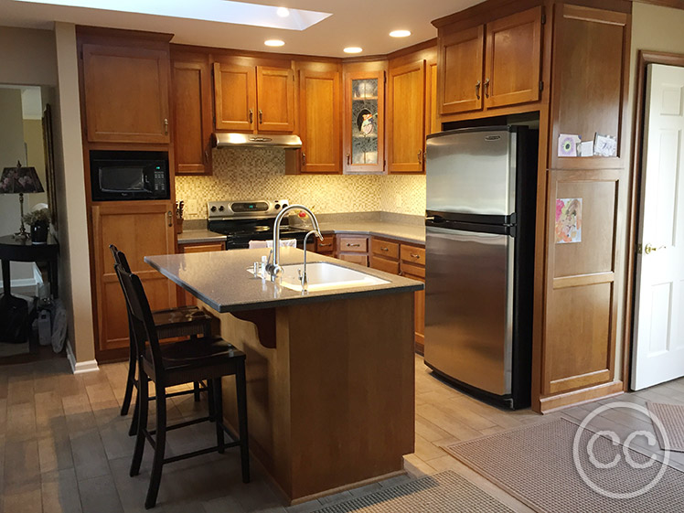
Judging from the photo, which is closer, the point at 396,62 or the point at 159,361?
the point at 159,361

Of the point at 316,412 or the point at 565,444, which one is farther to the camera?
the point at 565,444

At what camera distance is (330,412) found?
266 cm

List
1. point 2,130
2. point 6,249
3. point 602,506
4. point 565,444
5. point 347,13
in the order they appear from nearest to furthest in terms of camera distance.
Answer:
1. point 602,506
2. point 565,444
3. point 347,13
4. point 6,249
5. point 2,130

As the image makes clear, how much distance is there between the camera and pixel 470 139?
3.60m

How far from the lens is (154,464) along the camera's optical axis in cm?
259

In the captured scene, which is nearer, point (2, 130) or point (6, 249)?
point (6, 249)

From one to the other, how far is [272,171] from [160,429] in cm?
341

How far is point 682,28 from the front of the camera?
3.81 meters

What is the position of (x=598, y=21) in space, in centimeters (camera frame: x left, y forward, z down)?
(-144, 340, -132)

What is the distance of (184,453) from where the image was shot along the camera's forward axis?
3.11 meters

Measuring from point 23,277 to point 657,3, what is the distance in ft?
24.8

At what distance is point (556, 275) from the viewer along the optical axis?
3.48 metres

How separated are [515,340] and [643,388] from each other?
106 cm

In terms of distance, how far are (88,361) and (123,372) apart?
29cm

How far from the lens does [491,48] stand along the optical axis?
3621mm

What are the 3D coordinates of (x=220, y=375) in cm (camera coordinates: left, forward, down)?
(54, 270, 53)

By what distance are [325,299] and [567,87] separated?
6.34ft

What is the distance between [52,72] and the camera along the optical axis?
4.41 m

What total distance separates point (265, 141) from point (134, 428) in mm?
2650

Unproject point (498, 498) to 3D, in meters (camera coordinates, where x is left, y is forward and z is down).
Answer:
(-0.69, 2.64, 1.06)

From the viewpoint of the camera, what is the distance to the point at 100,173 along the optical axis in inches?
170

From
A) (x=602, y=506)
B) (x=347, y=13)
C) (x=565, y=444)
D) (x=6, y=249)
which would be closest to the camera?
(x=602, y=506)
